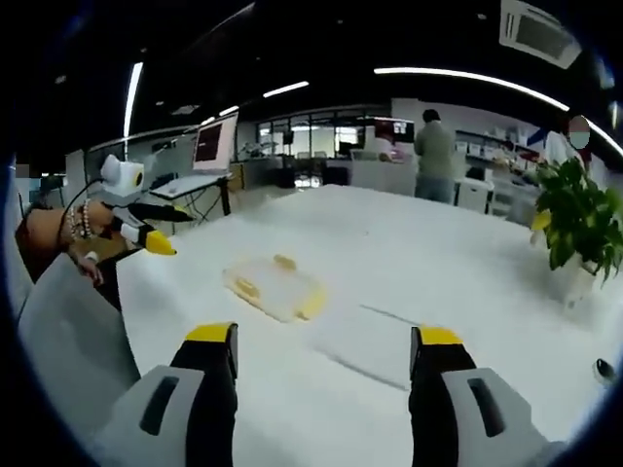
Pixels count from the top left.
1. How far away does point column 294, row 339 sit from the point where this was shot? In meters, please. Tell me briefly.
From where the picture was taken, point column 294, row 339 is about 0.25 m away.
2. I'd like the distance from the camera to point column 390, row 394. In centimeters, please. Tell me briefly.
In camera coordinates, point column 390, row 394 has a depth of 17 cm.
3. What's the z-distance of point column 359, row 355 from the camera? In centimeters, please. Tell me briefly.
The depth of point column 359, row 355 is 22 cm.
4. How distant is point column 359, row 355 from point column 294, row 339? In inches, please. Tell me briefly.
Measured point to point, point column 294, row 339 and point column 359, row 355 are 3 in apart.
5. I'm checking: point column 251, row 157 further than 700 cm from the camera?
No.
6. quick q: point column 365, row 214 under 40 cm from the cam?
No.
